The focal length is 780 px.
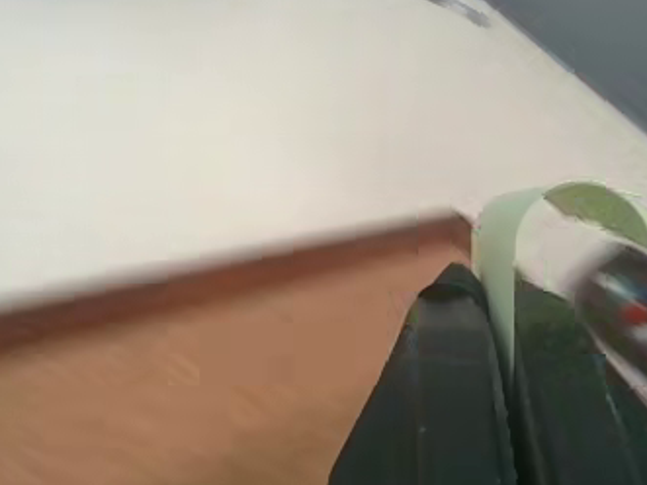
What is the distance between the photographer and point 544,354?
2.85 inches

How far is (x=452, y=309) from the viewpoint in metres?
0.081

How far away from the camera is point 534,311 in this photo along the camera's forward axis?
0.262 feet

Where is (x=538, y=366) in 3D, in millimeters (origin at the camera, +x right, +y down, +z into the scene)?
(20, 12, 71)

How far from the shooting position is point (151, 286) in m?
0.262

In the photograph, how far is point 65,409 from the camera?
0.706 feet

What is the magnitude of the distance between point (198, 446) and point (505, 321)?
0.517ft

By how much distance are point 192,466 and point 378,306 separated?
0.104 metres

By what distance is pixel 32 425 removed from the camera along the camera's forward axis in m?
0.209

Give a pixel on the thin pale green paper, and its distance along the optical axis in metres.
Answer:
(499,247), 0.096 metres

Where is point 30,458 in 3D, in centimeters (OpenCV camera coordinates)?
(-7.2, 5.4, 20.1)

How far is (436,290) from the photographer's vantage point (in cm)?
8.8

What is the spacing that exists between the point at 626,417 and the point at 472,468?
0.016 meters

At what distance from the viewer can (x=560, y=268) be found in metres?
0.389
